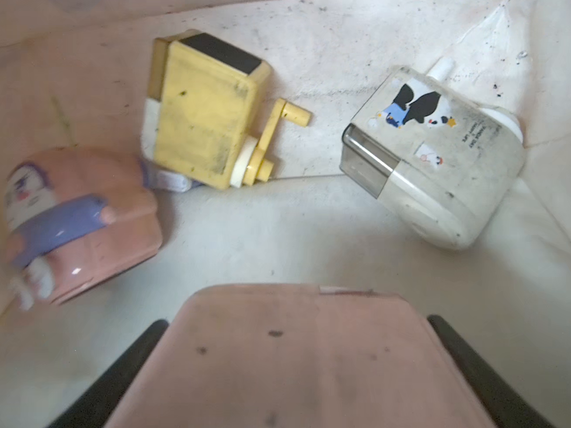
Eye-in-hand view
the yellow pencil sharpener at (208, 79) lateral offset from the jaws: left by 5.0cm
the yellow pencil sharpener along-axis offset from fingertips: 10.6cm
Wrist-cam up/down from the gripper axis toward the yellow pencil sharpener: up
